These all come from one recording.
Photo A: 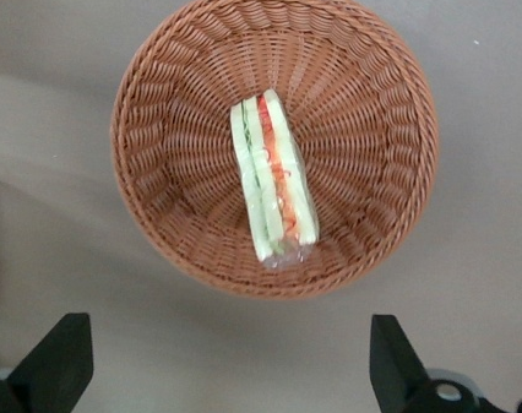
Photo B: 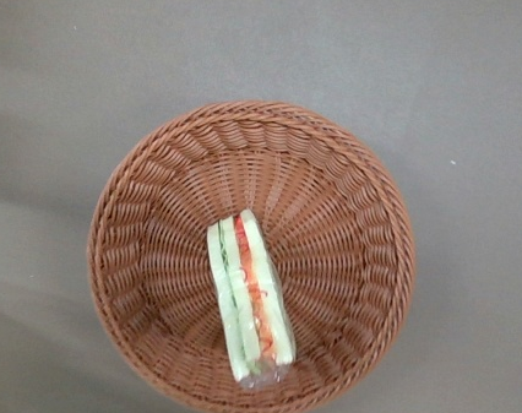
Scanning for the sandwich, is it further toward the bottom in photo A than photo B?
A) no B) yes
A)
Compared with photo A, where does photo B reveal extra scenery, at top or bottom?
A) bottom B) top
B)
